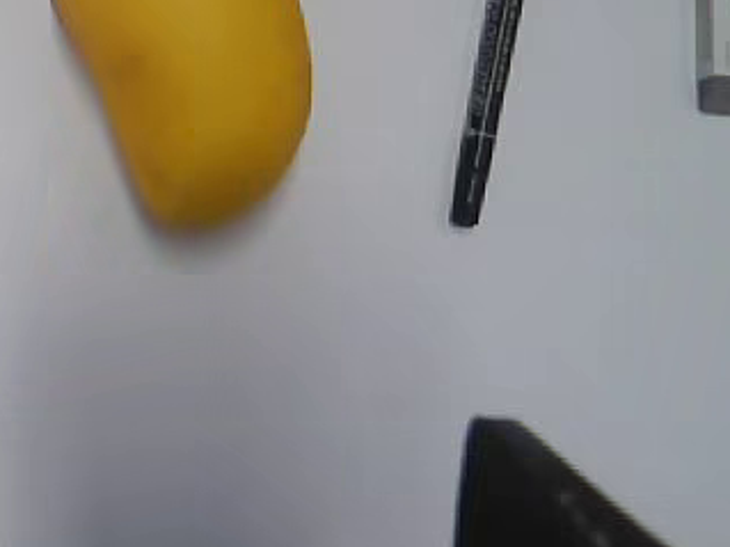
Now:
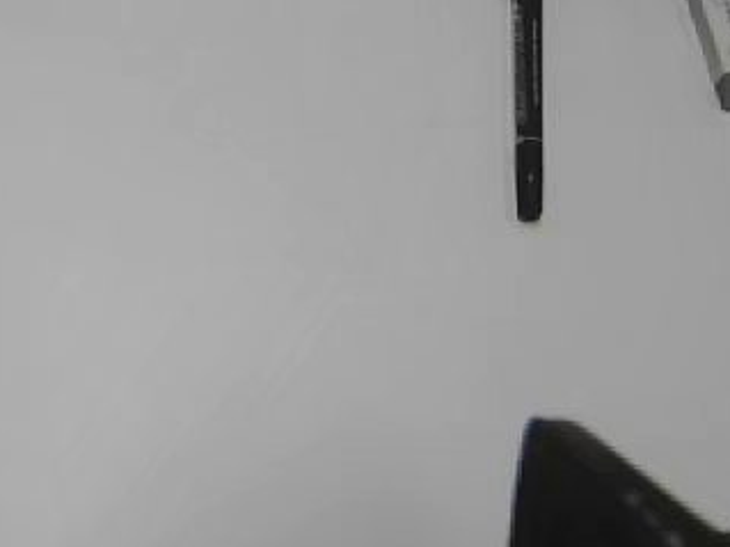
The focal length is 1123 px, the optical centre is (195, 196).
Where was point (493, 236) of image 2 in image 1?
[417, 246]
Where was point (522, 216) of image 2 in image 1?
[456, 222]
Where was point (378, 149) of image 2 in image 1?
[311, 123]
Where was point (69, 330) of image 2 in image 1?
out of view
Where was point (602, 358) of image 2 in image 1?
[506, 397]
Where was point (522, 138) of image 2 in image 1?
[474, 132]
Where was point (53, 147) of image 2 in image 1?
out of view
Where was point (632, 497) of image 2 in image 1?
on the gripper
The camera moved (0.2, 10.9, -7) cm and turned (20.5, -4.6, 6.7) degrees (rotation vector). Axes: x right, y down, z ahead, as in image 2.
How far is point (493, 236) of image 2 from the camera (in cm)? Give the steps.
In image 1: (417, 246)
Lens distortion: small
Without the rotation = (417, 246) rotated by (-20.5, 4.6, -6.7) degrees = (566, 643)
Shift in y = 643 - 236 = 407 px
Pixels from centre = 643 - 196 = 447 px
Depth = (focal length · move down - pixels from centre · move ahead) / shift = (1123 · 10.9 - 447 · (-7)) / 407 = (12240.7 - (-3129)) / 407 = 15369.7 / 407 = 37.8 cm
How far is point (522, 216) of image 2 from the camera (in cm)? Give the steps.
In image 1: (456, 222)
Lens distortion: small
Without the rotation = (456, 222) rotated by (-20.5, 4.6, -6.7) degrees = (603, 610)
Shift in y = 610 - 216 = 394 px
Pixels from centre = 610 - 196 = 414 px
Depth = (focal length · move down - pixels from centre · move ahead) / shift = (1123 · 10.9 - 414 · (-7)) / 394 = (12240.7 - (-2898)) / 394 = 15138.7 / 394 = 38.4 cm
